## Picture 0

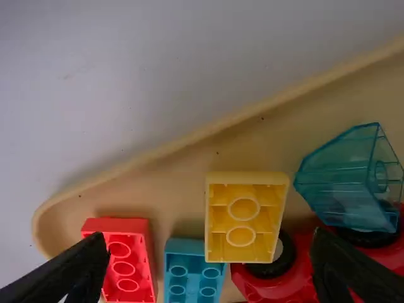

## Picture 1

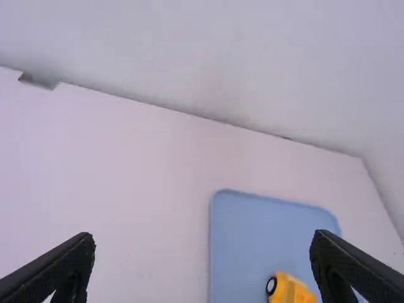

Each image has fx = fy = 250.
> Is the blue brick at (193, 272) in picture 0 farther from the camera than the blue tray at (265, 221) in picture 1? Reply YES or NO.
NO
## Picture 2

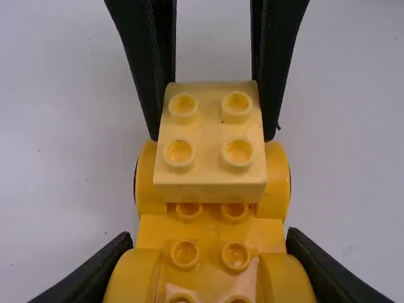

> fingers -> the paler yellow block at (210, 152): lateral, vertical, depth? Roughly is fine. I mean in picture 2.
0cm to the right; 4cm up; 0cm back
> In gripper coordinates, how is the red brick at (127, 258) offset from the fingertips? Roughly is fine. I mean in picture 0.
5cm to the left; 4cm down; 3cm forward
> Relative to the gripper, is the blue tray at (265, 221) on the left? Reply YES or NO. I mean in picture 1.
NO
